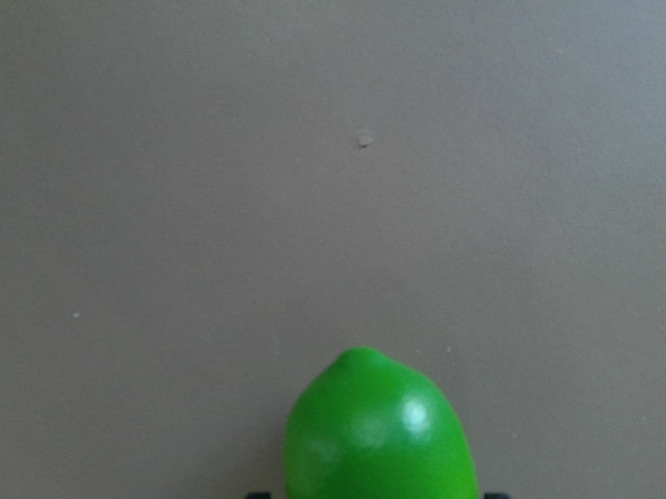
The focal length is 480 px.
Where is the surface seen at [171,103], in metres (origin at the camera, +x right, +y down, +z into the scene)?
(-0.059, -0.052, 0.173)

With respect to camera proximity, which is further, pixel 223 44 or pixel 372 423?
pixel 223 44

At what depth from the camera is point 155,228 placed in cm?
17.0

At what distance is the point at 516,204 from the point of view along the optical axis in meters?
0.17

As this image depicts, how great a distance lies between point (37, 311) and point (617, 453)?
20.6 cm

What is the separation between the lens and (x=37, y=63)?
17.4 centimetres

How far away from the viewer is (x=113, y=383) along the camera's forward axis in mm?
166

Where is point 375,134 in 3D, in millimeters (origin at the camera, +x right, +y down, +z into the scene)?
(15, -41, 172)

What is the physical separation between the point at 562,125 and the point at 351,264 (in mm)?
91

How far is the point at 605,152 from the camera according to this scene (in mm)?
172

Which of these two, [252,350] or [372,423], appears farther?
[252,350]

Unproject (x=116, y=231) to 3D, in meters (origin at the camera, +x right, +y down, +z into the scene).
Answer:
(-0.077, -0.006, 0.169)

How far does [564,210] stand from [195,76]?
14.1 centimetres

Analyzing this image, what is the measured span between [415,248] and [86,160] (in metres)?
0.12

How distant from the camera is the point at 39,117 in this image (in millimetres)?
172

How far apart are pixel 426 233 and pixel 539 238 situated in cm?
4.0

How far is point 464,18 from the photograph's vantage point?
0.576 ft

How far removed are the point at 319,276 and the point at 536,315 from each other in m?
0.08

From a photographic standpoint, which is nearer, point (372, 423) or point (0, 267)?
point (372, 423)

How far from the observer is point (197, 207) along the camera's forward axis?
170 mm

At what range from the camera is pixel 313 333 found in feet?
0.55
